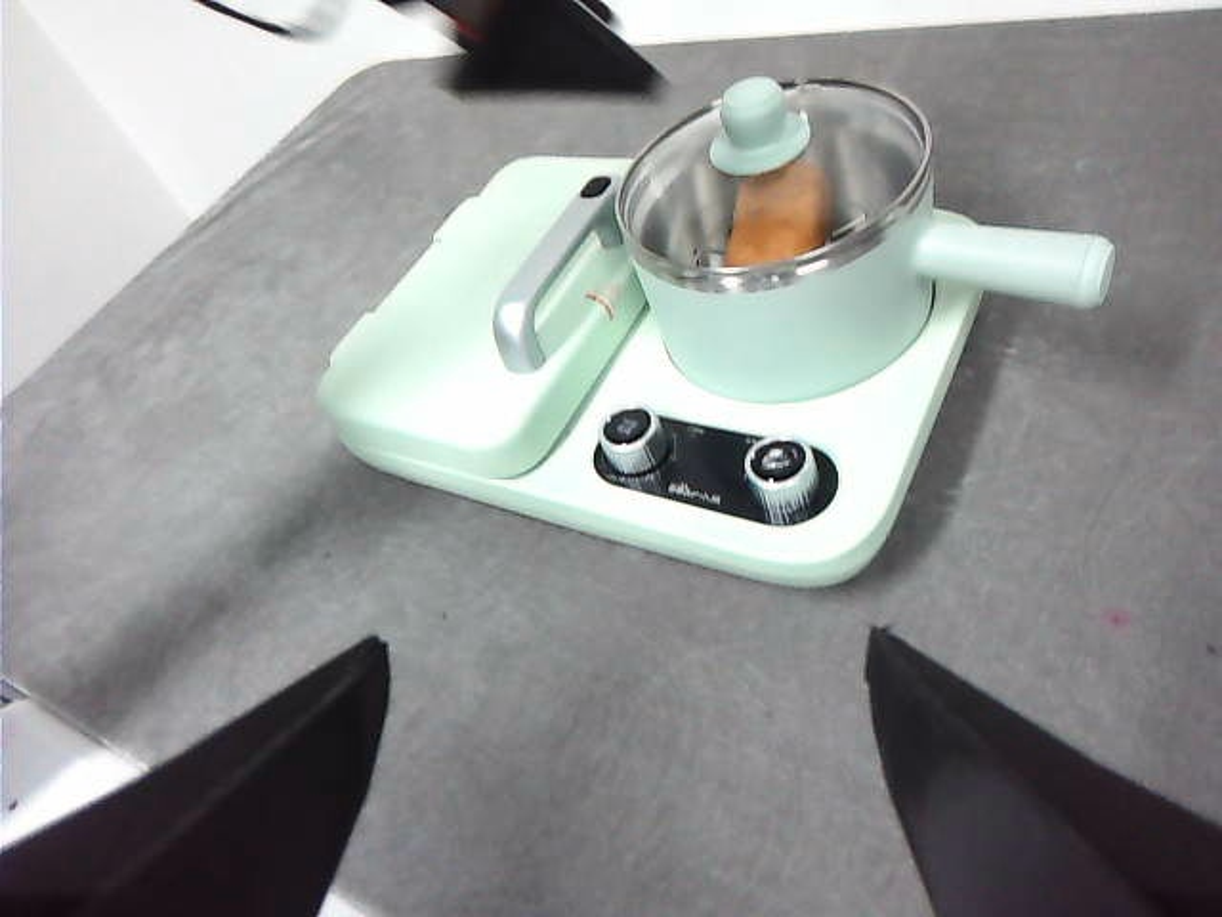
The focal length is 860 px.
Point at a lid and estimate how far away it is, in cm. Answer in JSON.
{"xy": [860, 132], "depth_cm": 44.1}
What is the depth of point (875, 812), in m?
0.368
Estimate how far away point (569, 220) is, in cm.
50.1
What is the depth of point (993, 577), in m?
0.418
